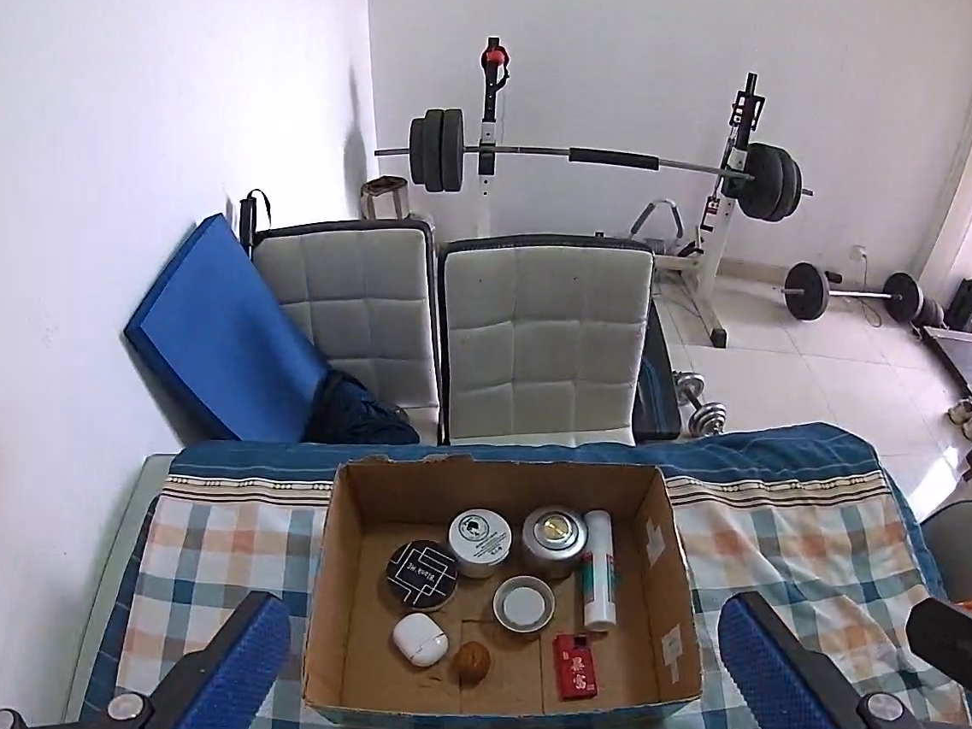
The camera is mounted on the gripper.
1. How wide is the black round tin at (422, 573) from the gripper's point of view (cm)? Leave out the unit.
7.5
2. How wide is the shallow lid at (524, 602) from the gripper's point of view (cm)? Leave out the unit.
6.4
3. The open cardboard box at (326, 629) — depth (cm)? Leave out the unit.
44.2
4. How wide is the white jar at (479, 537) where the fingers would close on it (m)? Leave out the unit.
0.068
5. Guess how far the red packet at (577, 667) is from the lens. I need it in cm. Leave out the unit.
48.5
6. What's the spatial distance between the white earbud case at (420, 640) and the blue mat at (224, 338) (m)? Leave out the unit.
0.615
